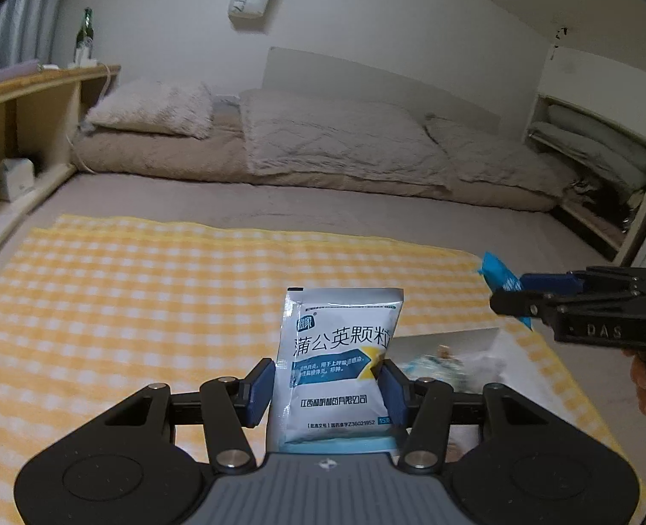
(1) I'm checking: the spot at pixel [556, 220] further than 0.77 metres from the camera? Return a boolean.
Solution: True
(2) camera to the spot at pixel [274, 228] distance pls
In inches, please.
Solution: Roughly 25.9 inches from the viewpoint.
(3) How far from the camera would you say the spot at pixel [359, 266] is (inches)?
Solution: It's 23.4 inches away.
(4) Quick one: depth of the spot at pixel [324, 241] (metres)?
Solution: The spot at pixel [324, 241] sits about 0.640 metres away.
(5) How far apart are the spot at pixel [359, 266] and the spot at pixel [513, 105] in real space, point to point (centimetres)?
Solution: ~146.6 centimetres
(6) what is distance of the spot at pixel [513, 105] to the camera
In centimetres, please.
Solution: 132.4 centimetres or so.
